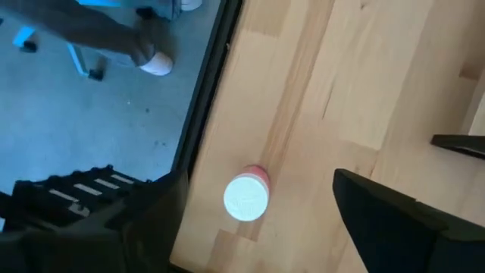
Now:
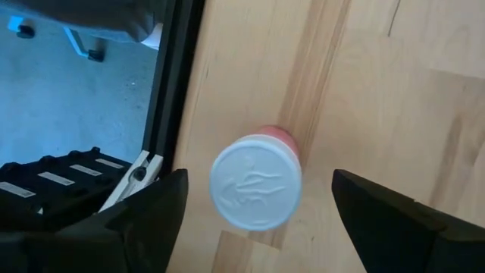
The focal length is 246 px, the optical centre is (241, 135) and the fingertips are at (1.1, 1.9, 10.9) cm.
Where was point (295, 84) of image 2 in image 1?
[271, 137]
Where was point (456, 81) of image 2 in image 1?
[356, 147]
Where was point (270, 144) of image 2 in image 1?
[256, 180]
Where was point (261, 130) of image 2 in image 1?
[249, 167]
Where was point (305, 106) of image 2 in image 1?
[275, 154]
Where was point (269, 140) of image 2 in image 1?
[254, 177]
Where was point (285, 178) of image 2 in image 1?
[261, 197]
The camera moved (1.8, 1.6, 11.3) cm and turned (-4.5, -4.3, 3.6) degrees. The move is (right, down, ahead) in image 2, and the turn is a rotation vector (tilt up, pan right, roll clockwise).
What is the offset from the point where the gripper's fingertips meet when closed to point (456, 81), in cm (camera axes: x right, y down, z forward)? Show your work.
Match in image 1: (356, 147)
Lens distortion: small
Without the rotation = (356, 147) rotated by (4.5, 4.3, -3.6) degrees = (379, 120)
Disparity in x = 379 - 456 = -77 px
Pixels from centre = 379 - 241 = 138 px
Depth = (focal length · move right - pixels from centre · move ahead) / disparity = (246 · 1.8 - 138 · 11.3) / (-77) = (442.8 - 1559.4) / (-77) = -1116.6 / (-77) = 14.5 cm
Right of the camera ≈ 12.9 cm
Down from the camera ≈ -3.2 cm
Offset = (right, down, depth) - fingertips = (12.9, -3.2, 14.5) - (1.1, 1.9, 10.9) = (11.8, -5.1, 3.6) cm
Would the fingertips close on that exact spot? no
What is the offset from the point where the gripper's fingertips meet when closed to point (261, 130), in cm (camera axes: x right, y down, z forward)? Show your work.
Match in image 1: (249, 167)
Lens distortion: small
Without the rotation = (249, 167) rotated by (4.5, 4.3, -3.6) degrees = (269, 146)
Disparity in y = 146 - 130 = 16 px
Pixels from centre = 146 - 135 = 11 px
Depth = (focal length · move down - pixels from centre · move ahead) / disparity = (246 · 1.6 - 11 · 11.3) / 16 = (393.6 - 124.3) / 16 = 269.3 / 16 = 16.8 cm
Right of the camera = (x - centre x) · depth / focal length = (261 - 241) · 16.8 / 246 = 1.4 cm
Down from the camera = (y - centre y) · depth / focal length = (130 - 135) · 16.8 / 246 = -0.3 cm
Offset = (right, down, depth) - fingertips = (1.4, -0.3, 16.8) - (1.1, 1.9, 10.9) = (0.3, -2.2, 5.9) cm
Would the fingertips close on that exact spot? no
